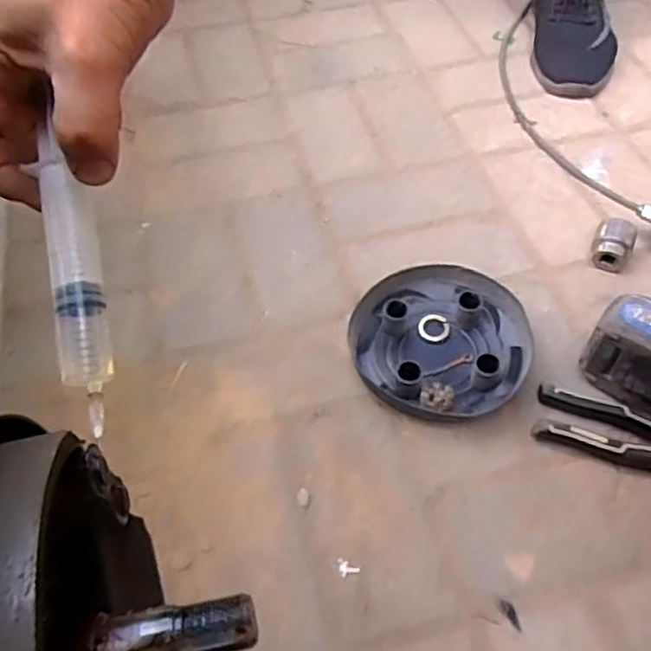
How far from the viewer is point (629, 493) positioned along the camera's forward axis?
0.565m

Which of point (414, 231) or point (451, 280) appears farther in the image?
point (414, 231)

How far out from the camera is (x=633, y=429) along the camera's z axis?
58.9cm

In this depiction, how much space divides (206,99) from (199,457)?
53.9 cm

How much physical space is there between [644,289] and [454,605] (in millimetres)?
375

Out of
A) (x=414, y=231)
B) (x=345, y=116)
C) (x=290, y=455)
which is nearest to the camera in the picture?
(x=290, y=455)

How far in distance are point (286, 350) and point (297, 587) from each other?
8.88 inches

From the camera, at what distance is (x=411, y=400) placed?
614 millimetres

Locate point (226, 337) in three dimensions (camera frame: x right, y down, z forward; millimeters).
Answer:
(-98, 12, 676)

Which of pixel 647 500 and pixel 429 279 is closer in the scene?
pixel 647 500

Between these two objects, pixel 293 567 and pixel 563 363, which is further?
pixel 563 363

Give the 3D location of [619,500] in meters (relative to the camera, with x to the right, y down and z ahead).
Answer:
(0.242, 0.144, 0.562)

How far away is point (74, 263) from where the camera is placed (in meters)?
0.285

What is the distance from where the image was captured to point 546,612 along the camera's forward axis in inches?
19.88

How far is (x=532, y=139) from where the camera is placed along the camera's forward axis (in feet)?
2.757

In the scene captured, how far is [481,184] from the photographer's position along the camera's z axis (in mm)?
798

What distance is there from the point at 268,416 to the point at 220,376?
0.067m

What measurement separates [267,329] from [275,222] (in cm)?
15.1

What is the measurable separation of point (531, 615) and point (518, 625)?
0.013 meters

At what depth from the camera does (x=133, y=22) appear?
274 millimetres

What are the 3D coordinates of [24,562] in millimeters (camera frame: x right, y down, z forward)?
(-81, 63, 183)

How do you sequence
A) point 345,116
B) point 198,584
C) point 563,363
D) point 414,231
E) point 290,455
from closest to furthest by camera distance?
point 198,584, point 290,455, point 563,363, point 414,231, point 345,116

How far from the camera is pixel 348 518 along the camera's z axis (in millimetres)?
553
